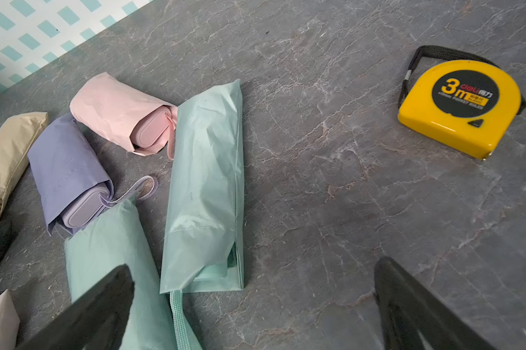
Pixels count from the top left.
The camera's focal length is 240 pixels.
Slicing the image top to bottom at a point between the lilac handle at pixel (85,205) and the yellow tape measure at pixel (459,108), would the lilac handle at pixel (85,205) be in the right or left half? Left.
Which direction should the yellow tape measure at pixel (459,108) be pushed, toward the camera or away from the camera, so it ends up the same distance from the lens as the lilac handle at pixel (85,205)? Away from the camera.
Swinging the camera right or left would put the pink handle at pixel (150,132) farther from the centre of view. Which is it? Right.
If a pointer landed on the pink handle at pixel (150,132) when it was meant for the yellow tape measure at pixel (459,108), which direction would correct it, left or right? Right.
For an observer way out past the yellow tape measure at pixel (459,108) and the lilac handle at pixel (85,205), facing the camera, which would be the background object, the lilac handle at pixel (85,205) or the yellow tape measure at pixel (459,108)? The yellow tape measure.
